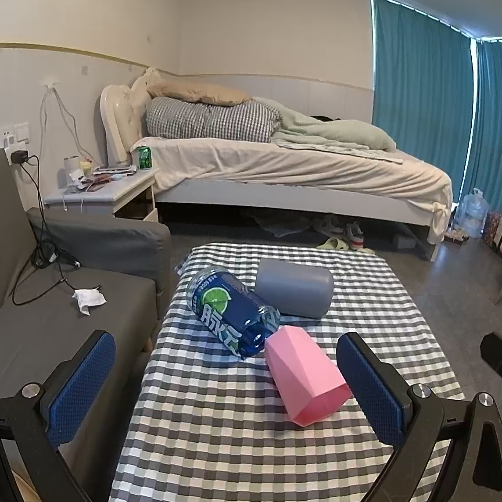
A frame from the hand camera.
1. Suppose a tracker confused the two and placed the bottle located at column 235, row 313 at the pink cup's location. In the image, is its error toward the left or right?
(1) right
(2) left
1
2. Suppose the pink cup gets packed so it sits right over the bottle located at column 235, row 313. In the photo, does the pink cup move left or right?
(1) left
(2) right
1
